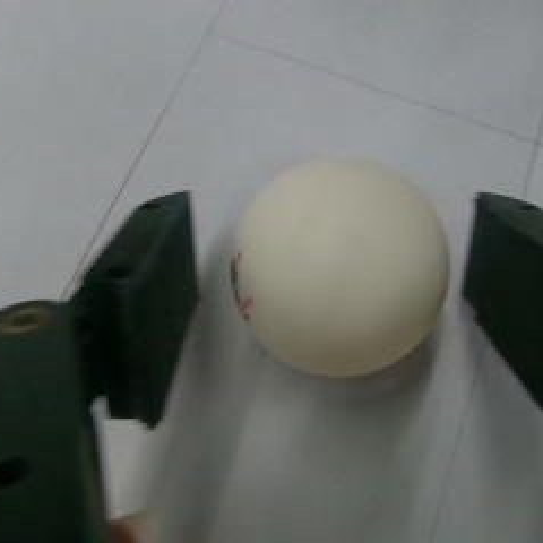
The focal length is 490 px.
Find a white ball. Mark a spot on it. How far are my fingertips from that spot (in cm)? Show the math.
Where the fingertips would meet: at (321, 250), depth: about 10.8 cm
White ball: at (338, 265), depth: about 7.6 cm
Forward = object depth - fingertip depth = 7.6 - 10.8 = -3.2 cm
Right of the fingertips: about 0.1 cm
Down from the fingertips: about 0.4 cm
Distance = sqrt(forward^2 + right^2 + down^2) = sqrt((-3.2)^2 + 0.1^2 + 0.4^2) = 3.2 cm
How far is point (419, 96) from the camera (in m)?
0.130
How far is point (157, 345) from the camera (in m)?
0.076
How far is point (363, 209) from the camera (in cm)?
7.8
